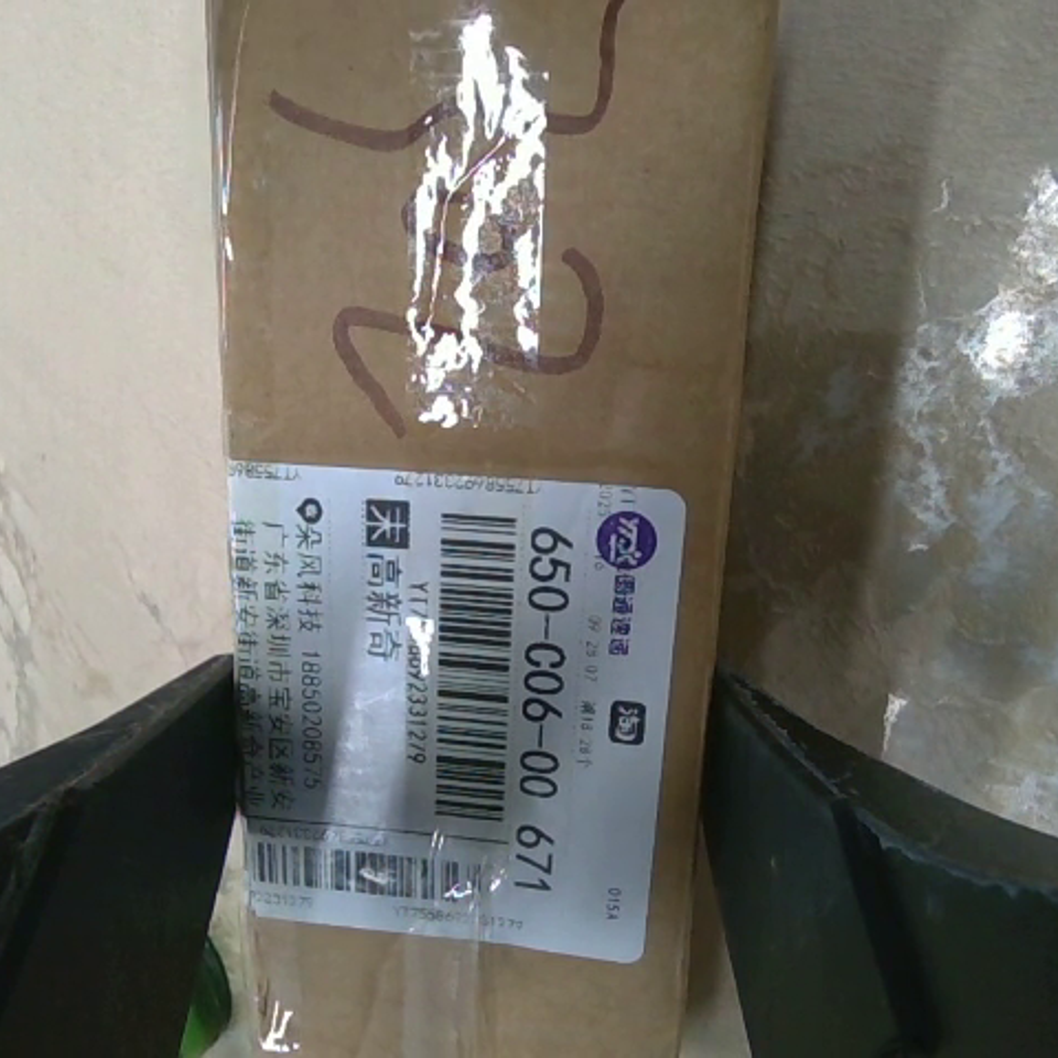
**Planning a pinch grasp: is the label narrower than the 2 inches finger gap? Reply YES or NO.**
NO

